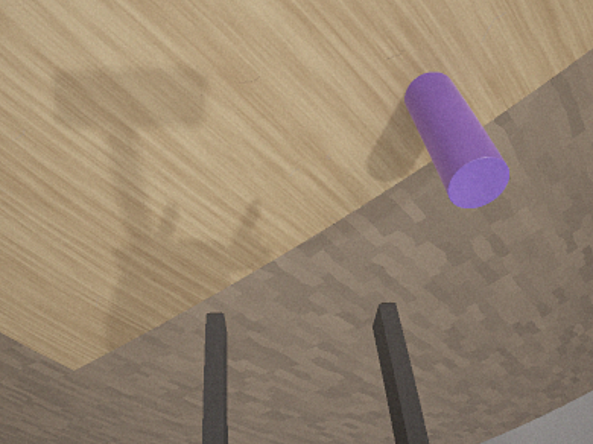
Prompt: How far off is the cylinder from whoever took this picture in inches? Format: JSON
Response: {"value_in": 7.1}

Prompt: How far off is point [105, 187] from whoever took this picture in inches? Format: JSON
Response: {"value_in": 10.2}

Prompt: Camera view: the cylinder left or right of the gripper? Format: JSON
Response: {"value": "right"}

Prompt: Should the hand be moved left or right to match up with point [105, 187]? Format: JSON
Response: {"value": "left"}

